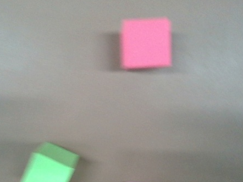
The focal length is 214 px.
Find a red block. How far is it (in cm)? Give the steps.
Pixel: (146, 43)
Edge pixels: (145, 18), (146, 68)
Size in the image = √((146 − 145)² + (68 − 18)²) = 50 px
Real size ≈ 6.4 cm
Depth = focal length × real size ÷ size in the image = 214 × 6.4 ÷ 50 = 27.4 cm
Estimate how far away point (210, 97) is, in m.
0.354
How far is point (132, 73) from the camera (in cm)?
35.1
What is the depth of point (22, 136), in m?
0.374
